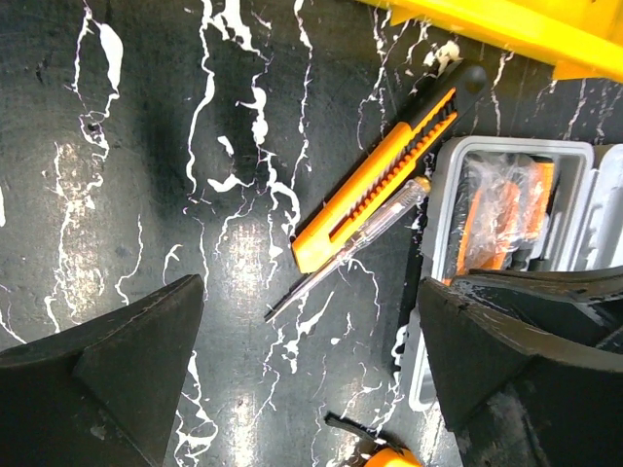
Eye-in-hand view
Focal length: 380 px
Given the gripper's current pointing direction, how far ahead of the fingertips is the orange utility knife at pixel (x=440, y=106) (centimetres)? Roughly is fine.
About 12 cm.

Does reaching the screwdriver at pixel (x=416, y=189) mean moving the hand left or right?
Hmm, right.

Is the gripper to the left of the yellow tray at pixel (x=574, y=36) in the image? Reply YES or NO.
YES

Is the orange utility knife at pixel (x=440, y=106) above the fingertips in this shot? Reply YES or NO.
YES.

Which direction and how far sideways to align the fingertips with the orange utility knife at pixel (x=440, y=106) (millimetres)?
Best guess: 74 mm to the right.

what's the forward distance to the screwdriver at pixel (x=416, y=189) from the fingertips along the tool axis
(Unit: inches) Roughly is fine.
Looks like 4 in.

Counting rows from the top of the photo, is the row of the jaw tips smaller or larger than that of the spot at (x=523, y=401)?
The row number is smaller for the jaw tips.

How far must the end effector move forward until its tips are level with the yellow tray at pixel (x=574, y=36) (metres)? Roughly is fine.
About 0.11 m, forward only.

